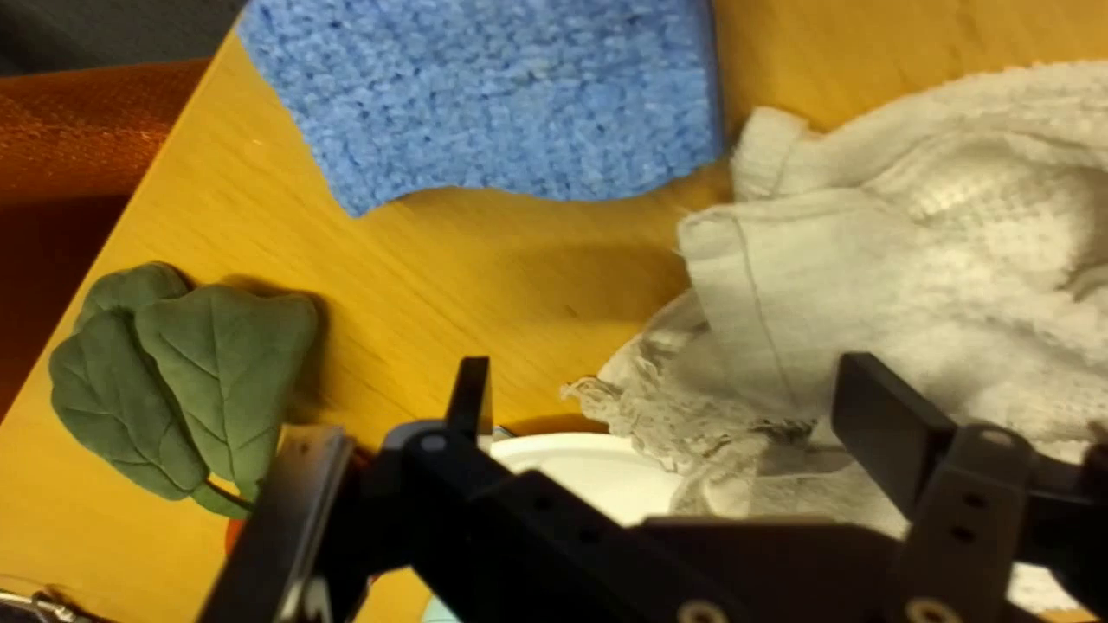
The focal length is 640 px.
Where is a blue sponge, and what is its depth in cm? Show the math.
Position in the image: (511, 94)
Endpoints: (286, 108), (719, 108)
Size in the image = 719 − 286 = 433 px
True size ≈ 11.3 cm
Depth = focal length × true size / size in the image = 640 × 11.3 / 433 = 16.7 cm
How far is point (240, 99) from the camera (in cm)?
19.7
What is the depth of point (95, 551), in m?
0.489
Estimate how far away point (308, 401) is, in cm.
30.4
